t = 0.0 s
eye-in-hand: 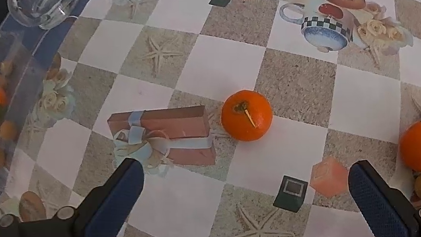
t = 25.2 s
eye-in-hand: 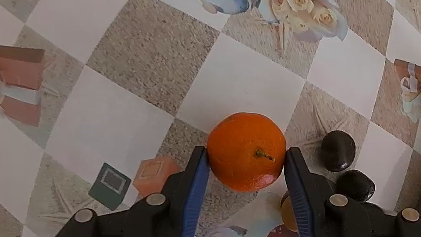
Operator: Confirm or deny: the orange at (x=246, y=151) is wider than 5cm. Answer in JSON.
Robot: {"value": false}
